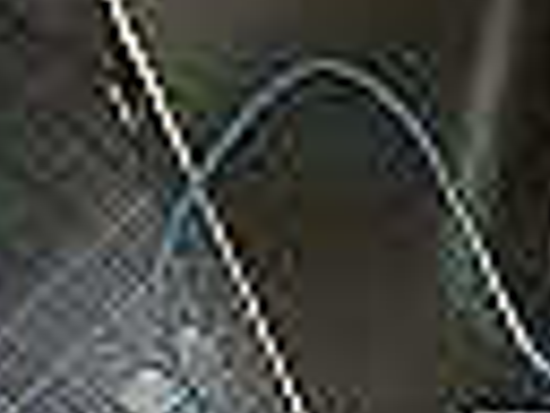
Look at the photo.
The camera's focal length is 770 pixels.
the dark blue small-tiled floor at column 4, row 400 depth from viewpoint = 63.8 centimeters
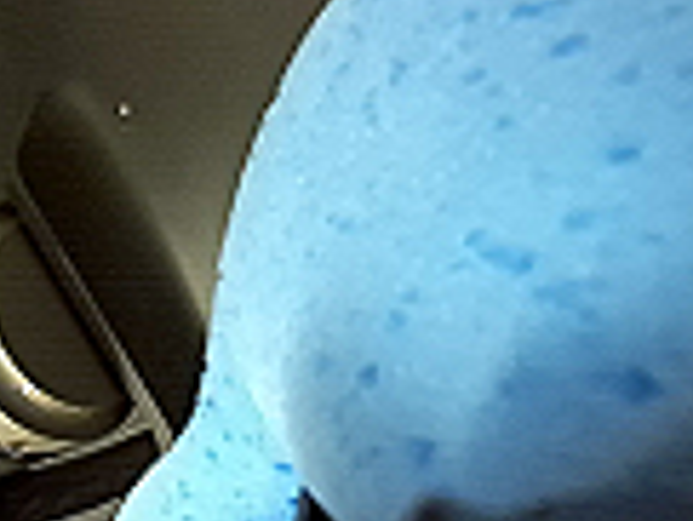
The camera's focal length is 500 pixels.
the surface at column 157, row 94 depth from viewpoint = 24.6 centimeters
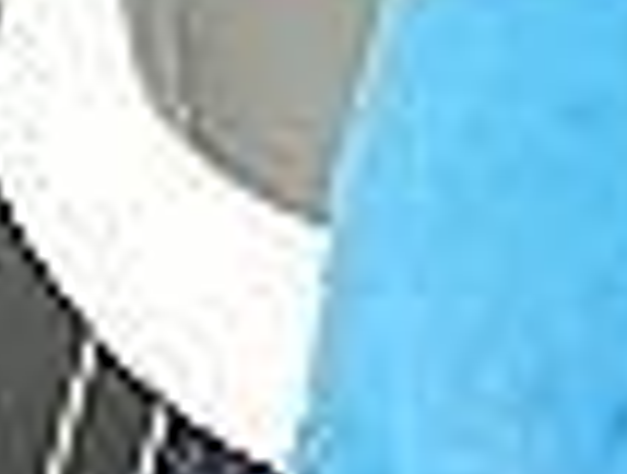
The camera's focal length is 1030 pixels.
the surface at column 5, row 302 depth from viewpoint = 96.8 centimeters
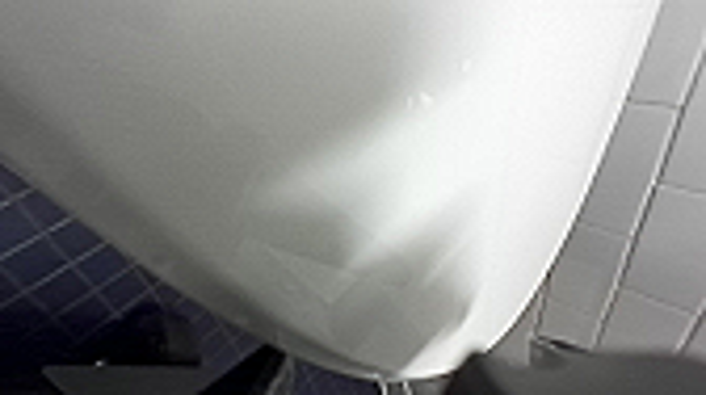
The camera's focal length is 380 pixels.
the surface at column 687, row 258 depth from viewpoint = 37.5 centimeters
